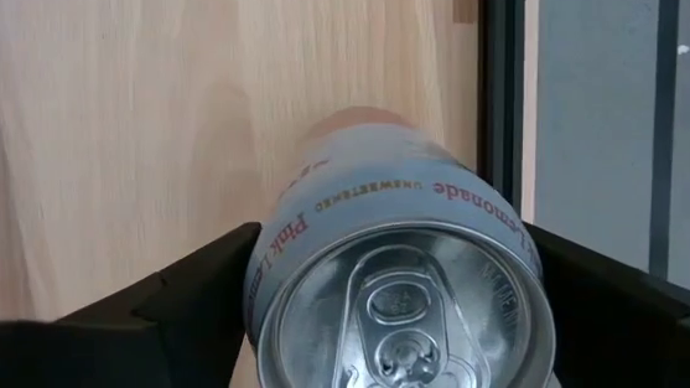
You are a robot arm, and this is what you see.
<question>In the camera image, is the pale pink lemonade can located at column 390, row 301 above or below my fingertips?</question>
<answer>below</answer>
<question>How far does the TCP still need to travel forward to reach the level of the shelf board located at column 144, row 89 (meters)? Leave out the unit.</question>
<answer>0.079</answer>
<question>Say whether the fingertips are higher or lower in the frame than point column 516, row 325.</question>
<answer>higher</answer>
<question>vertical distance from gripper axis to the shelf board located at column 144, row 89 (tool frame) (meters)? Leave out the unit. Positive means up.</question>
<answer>0.026</answer>
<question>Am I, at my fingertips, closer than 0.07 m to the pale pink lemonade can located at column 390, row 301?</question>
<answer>yes</answer>
